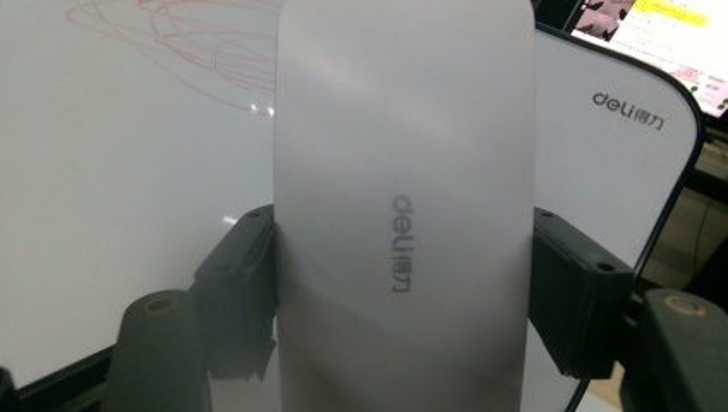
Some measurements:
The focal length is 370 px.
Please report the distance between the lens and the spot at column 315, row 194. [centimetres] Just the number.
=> 8.4
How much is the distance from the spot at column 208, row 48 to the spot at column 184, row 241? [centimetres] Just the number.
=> 10.3
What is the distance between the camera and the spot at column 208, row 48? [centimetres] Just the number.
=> 19.9
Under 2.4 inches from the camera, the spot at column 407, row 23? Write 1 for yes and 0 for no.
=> 0
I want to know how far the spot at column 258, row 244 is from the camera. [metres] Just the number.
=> 0.080
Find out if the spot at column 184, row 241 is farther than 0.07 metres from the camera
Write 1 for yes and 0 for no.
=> 1
